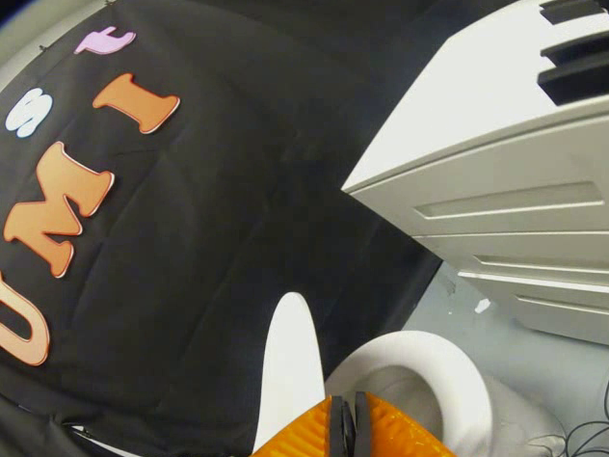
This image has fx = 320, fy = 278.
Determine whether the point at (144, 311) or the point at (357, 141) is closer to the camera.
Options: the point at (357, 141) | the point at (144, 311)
the point at (144, 311)
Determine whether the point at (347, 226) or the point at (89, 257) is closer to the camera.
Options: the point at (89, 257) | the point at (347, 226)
the point at (89, 257)
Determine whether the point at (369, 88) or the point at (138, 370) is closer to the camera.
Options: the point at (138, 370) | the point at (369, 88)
the point at (138, 370)
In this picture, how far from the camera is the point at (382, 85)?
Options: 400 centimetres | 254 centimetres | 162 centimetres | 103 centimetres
103 centimetres
